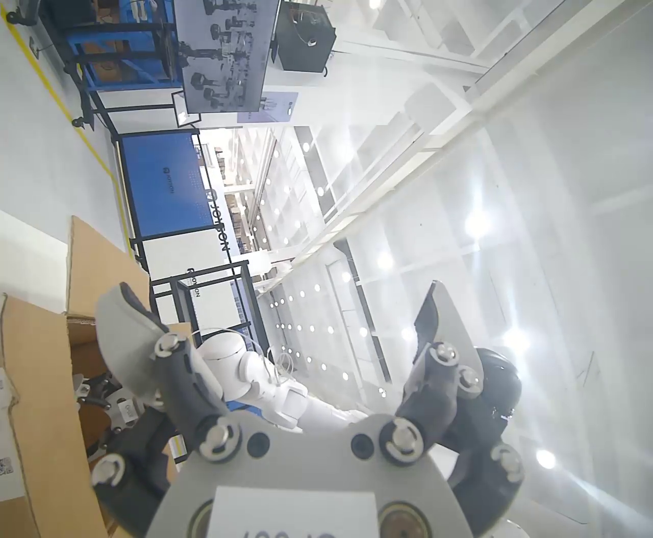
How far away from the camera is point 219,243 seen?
3.372m

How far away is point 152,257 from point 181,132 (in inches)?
70.95

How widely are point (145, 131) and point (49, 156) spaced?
81.26 inches

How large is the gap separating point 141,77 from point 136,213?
152.0 cm

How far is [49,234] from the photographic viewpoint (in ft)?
4.705

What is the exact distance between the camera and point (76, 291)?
0.263m

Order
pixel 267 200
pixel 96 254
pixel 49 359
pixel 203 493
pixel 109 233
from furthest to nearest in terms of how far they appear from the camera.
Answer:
1. pixel 267 200
2. pixel 109 233
3. pixel 96 254
4. pixel 49 359
5. pixel 203 493

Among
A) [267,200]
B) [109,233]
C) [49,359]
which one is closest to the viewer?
[49,359]

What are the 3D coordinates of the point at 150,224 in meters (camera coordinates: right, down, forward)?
(-2.091, -0.635, 3.094)

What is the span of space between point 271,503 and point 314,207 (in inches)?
215.32

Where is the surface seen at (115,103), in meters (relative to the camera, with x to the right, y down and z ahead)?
(-2.384, -2.064, 2.762)

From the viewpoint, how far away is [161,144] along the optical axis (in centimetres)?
324.8

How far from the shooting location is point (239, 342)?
1.406ft

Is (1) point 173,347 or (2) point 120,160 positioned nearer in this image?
(1) point 173,347

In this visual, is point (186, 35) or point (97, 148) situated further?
point (97, 148)

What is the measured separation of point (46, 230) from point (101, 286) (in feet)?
5.806

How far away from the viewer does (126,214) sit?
3.036 metres

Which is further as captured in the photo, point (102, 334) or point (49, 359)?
point (49, 359)

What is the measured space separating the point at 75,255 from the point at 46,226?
5.944ft

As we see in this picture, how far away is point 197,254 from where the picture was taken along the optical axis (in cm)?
325.2

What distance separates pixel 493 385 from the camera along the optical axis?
55.4 centimetres

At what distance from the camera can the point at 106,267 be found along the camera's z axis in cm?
34.1

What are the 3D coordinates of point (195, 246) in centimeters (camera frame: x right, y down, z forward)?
(-156.6, -35.9, 326.1)
